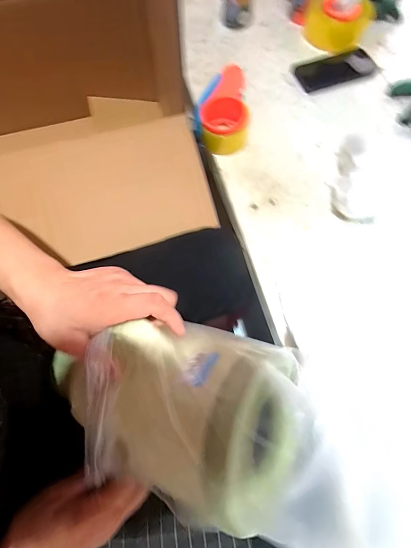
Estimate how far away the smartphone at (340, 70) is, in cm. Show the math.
Edge pixels: (297, 81), (372, 59)
True span parallel to the image plane ≈ 16.3 cm
Apparent span = √((372 - 297)² + (81 - 59)²) = 78 px
Focal length ≈ 300 px
Depth = focal length × true span / apparent span = 300 × 16.3 / 78 = 62.7 cm
